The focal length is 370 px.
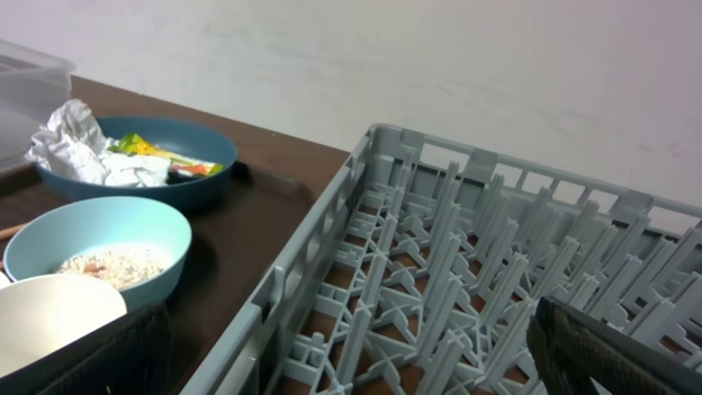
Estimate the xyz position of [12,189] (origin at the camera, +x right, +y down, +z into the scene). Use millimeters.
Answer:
(-351, -8, 369)

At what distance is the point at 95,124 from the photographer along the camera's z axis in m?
0.43

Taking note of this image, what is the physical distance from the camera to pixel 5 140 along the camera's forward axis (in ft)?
1.32

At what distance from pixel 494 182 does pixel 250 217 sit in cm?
30.3

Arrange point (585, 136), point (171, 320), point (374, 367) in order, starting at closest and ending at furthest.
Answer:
point (374, 367), point (171, 320), point (585, 136)

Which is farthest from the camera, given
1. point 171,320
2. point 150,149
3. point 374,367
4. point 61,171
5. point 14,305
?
point 150,149

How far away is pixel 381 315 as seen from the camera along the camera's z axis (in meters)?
0.30

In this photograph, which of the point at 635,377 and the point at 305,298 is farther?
the point at 305,298

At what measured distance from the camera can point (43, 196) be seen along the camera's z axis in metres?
0.37

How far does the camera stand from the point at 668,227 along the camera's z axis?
0.47 meters

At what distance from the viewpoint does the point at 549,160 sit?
0.56 metres

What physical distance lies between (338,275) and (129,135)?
0.32 metres

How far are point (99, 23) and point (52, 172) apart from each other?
18.30 inches

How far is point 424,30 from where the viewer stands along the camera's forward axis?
1.734 ft

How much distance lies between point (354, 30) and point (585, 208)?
15.74 inches

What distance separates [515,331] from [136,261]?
30.3cm

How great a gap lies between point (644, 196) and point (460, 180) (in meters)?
0.21

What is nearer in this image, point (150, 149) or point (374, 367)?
point (374, 367)

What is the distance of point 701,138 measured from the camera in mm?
508

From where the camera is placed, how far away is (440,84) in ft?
1.82

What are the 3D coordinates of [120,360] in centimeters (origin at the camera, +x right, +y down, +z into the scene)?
(-4.8, 3.4, 7.5)

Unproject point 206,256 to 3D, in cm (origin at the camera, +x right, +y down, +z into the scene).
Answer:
(-13.8, 5.6, 34.6)

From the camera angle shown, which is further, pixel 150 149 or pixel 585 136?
pixel 585 136
